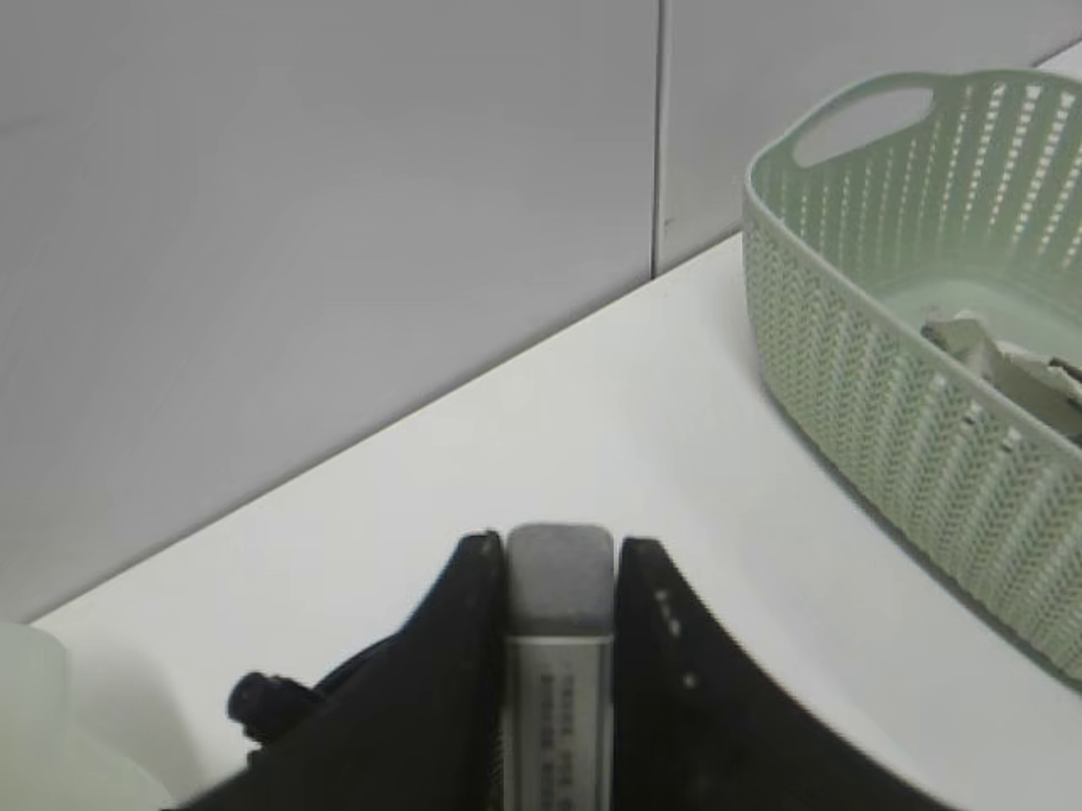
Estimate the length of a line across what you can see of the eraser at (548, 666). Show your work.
True span ≈ 1.3 cm
Edges: (507, 666), (610, 668)
Span in the image = sqrt((610 - 507)^2 + (668 - 666)^2) = 103 px
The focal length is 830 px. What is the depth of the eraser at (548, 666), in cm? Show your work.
Distance from the camera = focal length * true span / span in the image = 830 * 1.3 / 103 = 10.5 cm
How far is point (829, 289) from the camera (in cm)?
24.6
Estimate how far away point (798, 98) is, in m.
0.386
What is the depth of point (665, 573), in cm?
10.4
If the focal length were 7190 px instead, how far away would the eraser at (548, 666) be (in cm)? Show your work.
Distance from the camera = focal length * true span / span in the image = 7190 * 1.3 / 103 = 90.7 cm
